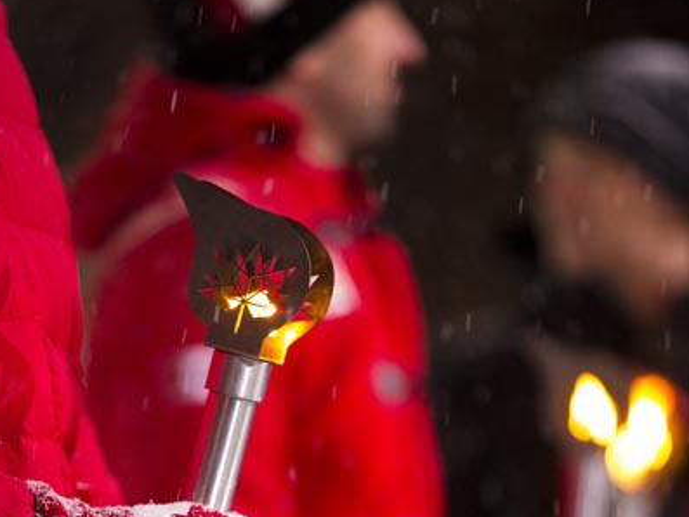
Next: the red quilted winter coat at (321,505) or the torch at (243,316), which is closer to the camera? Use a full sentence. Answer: Checking the red quilted winter coat at (321,505) against the torch at (243,316), the one with less depth is the torch.
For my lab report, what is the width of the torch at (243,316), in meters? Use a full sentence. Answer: The width across the torch at (243,316) works out to 0.079 m.
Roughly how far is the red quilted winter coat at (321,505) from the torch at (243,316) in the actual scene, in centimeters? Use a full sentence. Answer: The segment joining the red quilted winter coat at (321,505) and the torch at (243,316) has a length of 66.8 cm.
